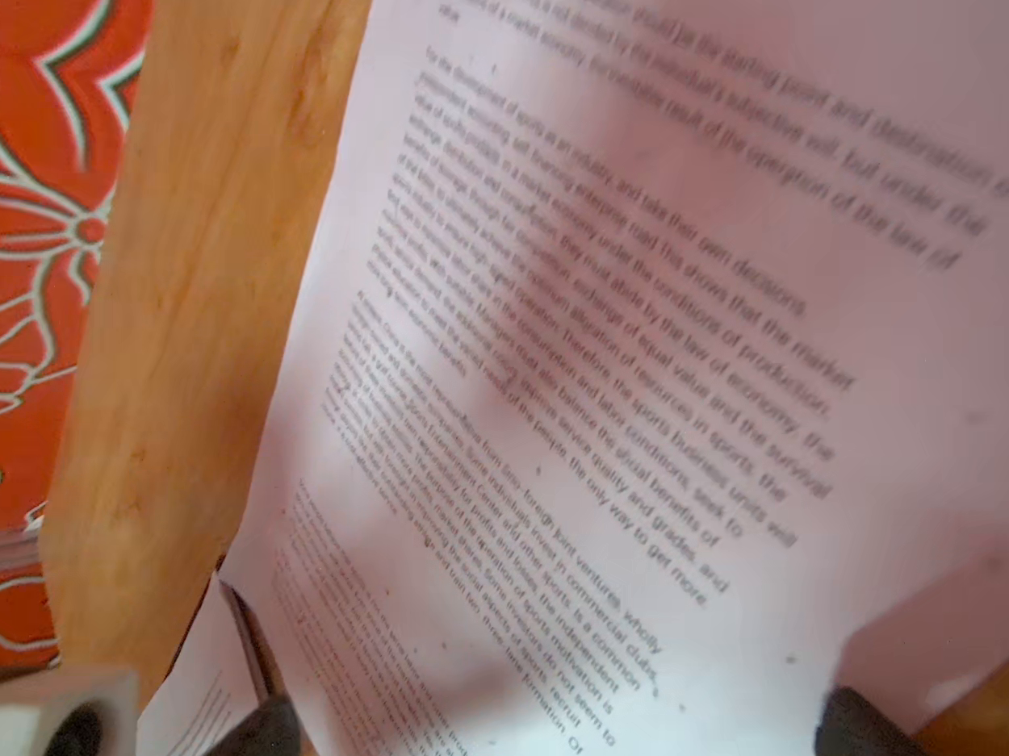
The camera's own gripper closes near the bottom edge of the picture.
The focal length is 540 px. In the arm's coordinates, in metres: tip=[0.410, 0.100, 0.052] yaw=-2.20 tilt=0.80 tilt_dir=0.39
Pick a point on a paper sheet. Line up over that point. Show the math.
Paper sheet: pixel (831, 277)
Going straight down, the gripper lands at: (660, 643)
Gap right in the picture ≈ 0.033 m
Gap up in the picture ≈ 0.071 m
Picture right, in the arm's axes = (cos(yaw), sin(yaw)) = (cos(-2.20), sin(-2.20)) = (-0.589, -0.808)
Picture up, in the arm's axes = (-sin(yaw), cos(yaw)) = (0.808, -0.589)
Move = gap right × picture right + gap up × picture up = 0.033 × (-0.589, -0.808) + 0.071 × (0.808, -0.589) = (0.038, -0.068) m
Target = tip + move = (0.410, 0.100) + (0.038, -0.068) = (0.448, 0.032) m
Distance to move = √(0.038² + (-0.068)²) = 0.078 m
Lined up to begin with (within 0.02 m)? 0.078 ≥ 0.02, so no
